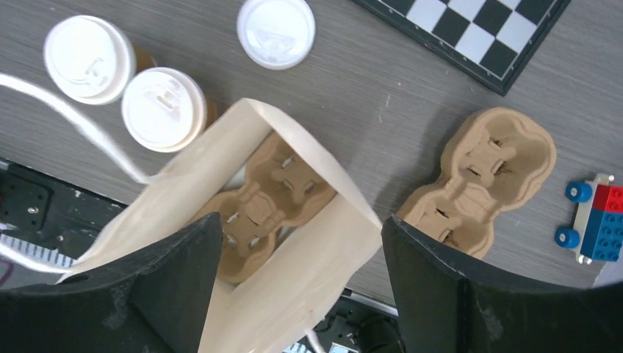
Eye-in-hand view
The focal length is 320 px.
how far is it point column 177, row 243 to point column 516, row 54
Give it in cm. 44.6 centimeters
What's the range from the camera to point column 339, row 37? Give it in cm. 40.6 centimeters
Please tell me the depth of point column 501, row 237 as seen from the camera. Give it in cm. 44.6 centimeters
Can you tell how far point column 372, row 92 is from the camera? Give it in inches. 16.4 inches
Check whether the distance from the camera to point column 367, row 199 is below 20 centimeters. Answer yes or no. no
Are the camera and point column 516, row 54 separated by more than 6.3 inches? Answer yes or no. yes
